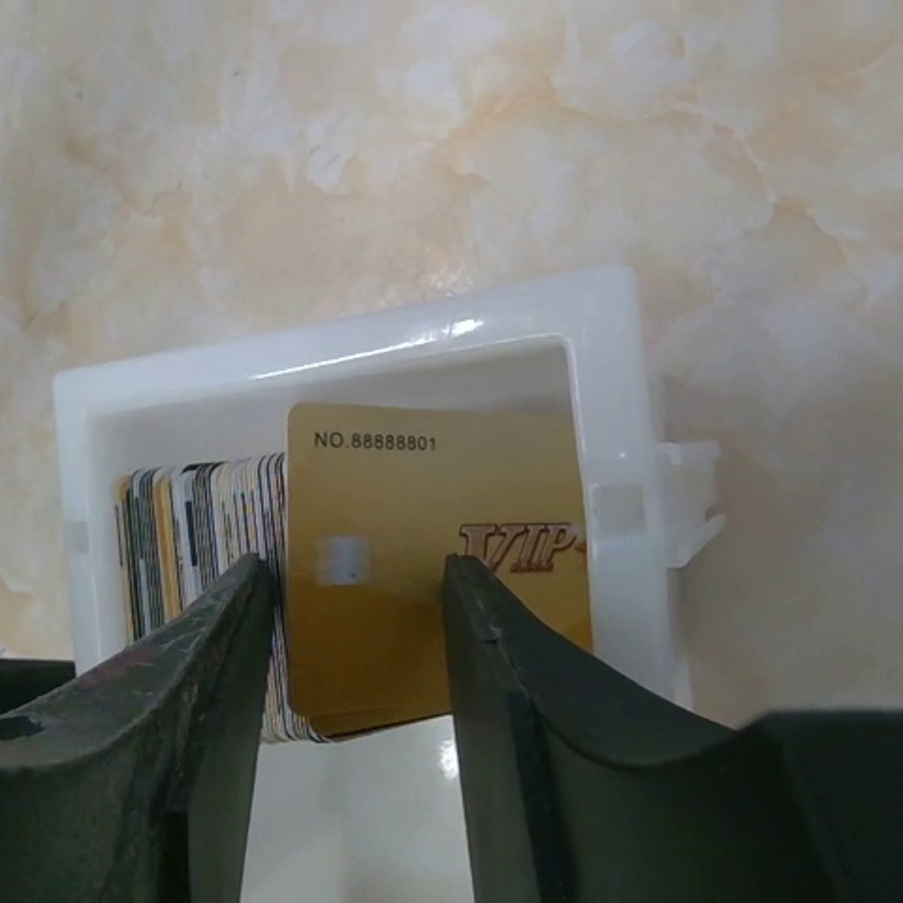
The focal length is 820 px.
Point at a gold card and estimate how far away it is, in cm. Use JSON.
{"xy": [420, 484], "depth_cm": 14.4}
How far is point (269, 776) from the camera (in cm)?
24.5
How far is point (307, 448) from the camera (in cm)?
13.9
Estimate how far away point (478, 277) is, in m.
0.207
